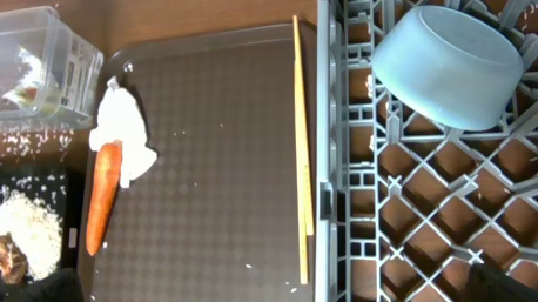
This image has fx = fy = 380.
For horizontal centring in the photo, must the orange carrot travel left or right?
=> right
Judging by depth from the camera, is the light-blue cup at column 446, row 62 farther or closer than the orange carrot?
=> closer
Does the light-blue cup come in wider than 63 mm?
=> yes
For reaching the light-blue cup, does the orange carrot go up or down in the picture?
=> up
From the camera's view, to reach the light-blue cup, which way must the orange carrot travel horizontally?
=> right
